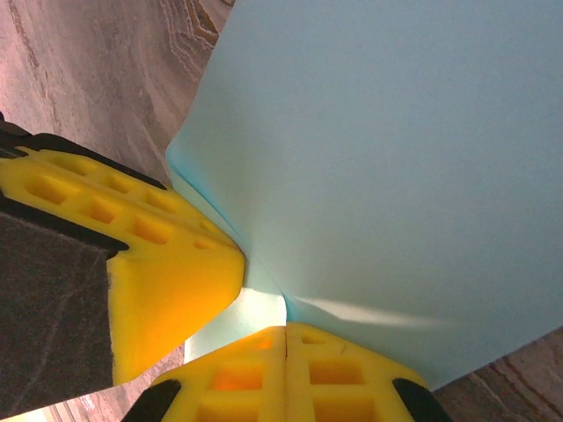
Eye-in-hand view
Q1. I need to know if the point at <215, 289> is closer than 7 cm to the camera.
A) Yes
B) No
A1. B

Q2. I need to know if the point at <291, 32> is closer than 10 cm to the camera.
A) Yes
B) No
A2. A

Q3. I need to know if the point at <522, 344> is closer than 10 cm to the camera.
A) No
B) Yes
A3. B

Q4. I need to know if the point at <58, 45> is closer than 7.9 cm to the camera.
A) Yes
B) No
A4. B

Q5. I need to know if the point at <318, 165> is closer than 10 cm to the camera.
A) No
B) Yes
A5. B

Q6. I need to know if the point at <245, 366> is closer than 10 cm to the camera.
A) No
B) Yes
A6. B

